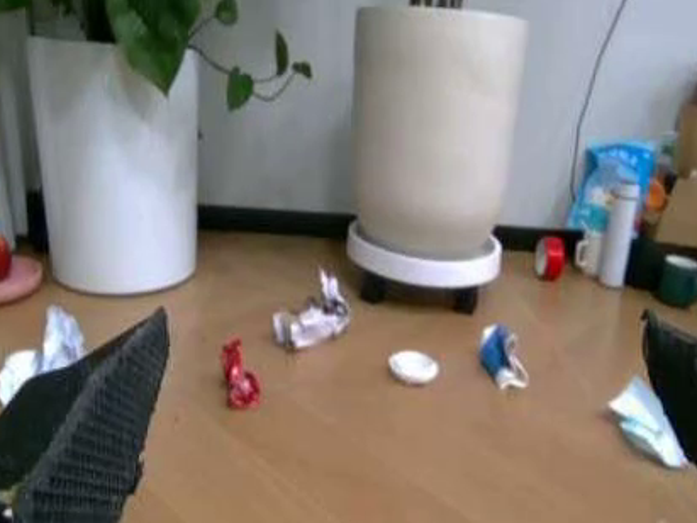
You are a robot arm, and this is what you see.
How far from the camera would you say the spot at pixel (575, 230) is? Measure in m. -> 1.794 m
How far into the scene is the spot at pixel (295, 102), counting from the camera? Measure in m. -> 1.719 m
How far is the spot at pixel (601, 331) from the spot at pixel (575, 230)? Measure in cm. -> 55.9 cm
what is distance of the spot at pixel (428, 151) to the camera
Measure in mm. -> 1218 mm
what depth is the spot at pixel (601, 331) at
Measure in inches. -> 50.8 in
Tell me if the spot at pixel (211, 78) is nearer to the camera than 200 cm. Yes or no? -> yes
